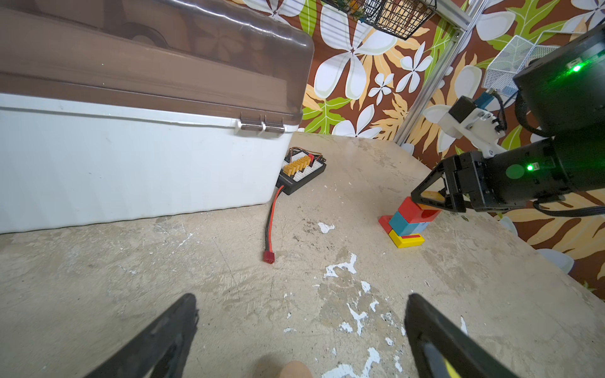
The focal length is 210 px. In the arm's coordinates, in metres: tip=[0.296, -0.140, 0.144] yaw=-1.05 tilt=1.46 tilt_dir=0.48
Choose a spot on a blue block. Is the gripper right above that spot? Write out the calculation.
Blue block: pixel (402, 222)
Spot straight below the gripper: below the image
Gap right in the image ~ 0.210 m
Gap up in the image ~ 0.211 m
Image right, in the arm's axes = (cos(yaw), sin(yaw)) = (cos(-1.05), sin(-1.05)) = (0.498, -0.867)
Image up, in the arm's axes = (-sin(yaw), cos(yaw)) = (0.867, 0.498)
Move = gap right * image right + gap up * image up = 0.210 * (0.498, -0.867) + 0.211 * (0.867, 0.498) = (0.288, -0.077) m
Goal = tip + move = (0.296, -0.140) + (0.288, -0.077) = (0.584, -0.217) m
Distance to move = sqrt(0.288**2 + (-0.077)**2) = 0.298 m
Lined up (within 0.02 m)? 0.298 >= 0.02, so no
